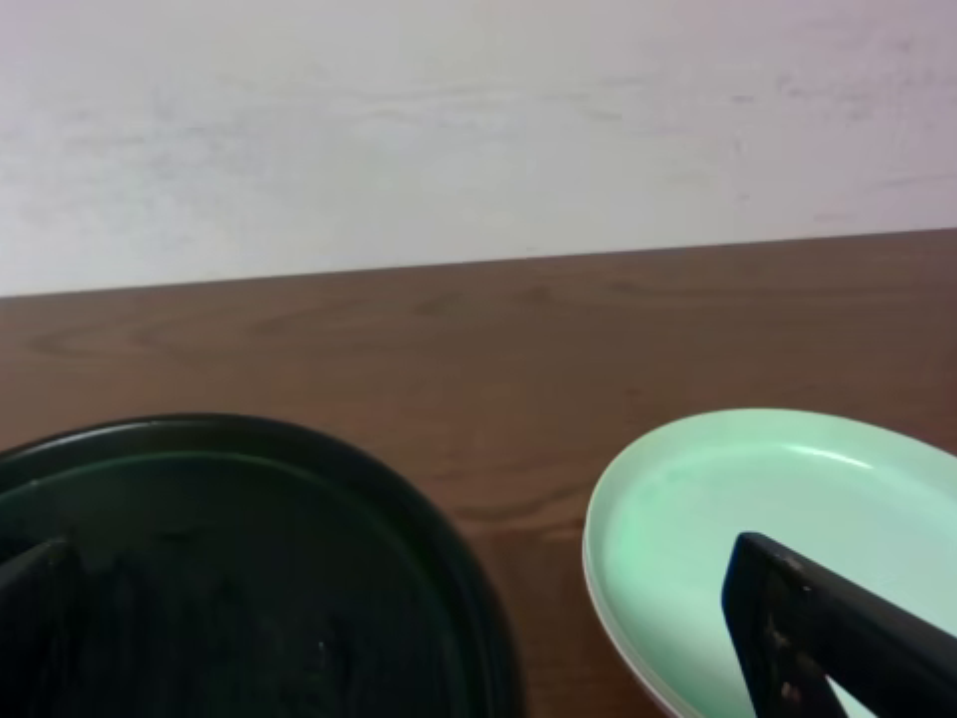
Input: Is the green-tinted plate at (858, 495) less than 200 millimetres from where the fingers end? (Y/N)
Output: N
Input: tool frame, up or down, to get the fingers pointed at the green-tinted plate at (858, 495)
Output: down
